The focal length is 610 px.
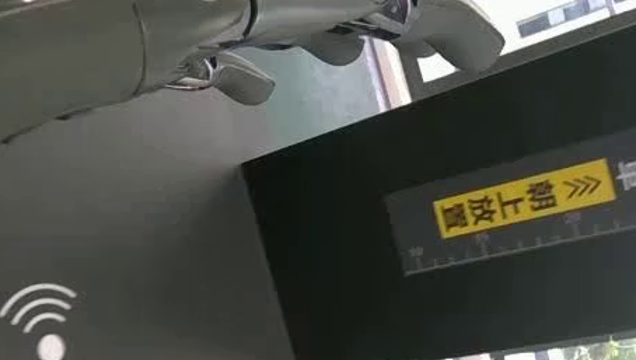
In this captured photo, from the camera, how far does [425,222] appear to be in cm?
32.2

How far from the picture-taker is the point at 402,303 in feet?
1.085

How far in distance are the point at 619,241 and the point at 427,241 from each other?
95 mm

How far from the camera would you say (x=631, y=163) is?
273 millimetres

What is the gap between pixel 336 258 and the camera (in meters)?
0.350

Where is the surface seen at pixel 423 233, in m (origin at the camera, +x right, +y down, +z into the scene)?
(0.057, 0.029, 0.323)

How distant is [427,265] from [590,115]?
112 mm

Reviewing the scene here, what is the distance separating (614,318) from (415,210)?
0.111 meters

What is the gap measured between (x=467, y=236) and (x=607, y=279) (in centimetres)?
7.0

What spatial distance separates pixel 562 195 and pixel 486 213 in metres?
0.038

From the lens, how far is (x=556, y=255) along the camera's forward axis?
29.0 centimetres

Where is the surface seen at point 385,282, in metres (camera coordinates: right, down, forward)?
(0.038, 0.057, 0.335)

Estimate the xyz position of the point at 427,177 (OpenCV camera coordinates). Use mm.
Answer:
(59, -1, 321)

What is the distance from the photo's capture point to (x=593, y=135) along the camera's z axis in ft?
0.920

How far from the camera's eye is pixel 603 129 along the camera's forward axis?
27.9 centimetres

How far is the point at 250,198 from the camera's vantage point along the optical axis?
1.252ft

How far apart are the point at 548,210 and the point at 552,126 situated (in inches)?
1.62

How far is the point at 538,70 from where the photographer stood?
0.958 ft
